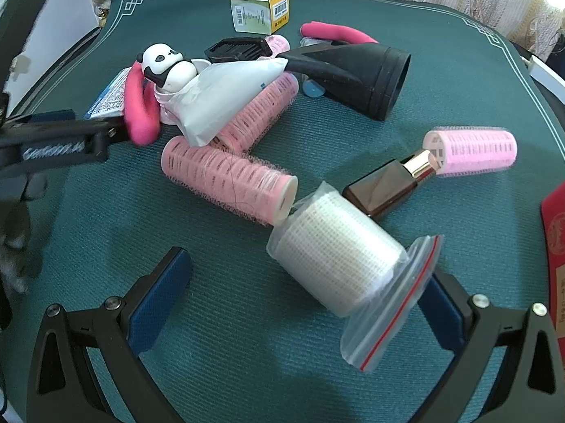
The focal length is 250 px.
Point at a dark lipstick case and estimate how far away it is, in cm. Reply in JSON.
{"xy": [386, 184], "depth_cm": 11.3}
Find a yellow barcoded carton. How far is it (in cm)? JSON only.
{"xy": [260, 11], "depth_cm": 22.4}
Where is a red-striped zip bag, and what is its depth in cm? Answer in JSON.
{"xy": [390, 318], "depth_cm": 6.9}
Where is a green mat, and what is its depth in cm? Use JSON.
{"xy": [227, 306], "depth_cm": 10.1}
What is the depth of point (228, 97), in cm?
10.5
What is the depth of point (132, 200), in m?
0.13
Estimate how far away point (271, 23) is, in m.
0.23
